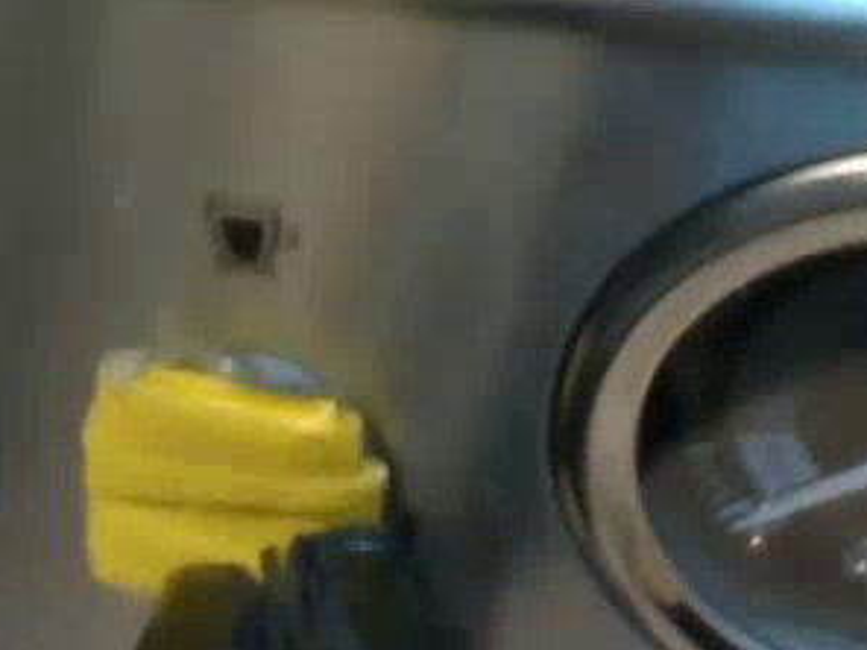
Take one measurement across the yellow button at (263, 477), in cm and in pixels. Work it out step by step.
Physical size ~ 2.2 cm
Endpoints: (83, 477), (391, 477)
Size in the image = 391 - 83 = 308 px
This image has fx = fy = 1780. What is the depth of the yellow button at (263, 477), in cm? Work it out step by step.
Distance = focal length * physical size / size in the image = 1780 * 2.2 / 308 = 12.7 cm
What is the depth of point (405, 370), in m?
0.12
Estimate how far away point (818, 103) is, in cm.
10.3
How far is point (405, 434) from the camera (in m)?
0.12
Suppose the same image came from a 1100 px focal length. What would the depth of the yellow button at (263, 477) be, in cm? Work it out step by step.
Distance = focal length * physical size / size in the image = 1100 * 2.2 / 308 = 7.9 cm
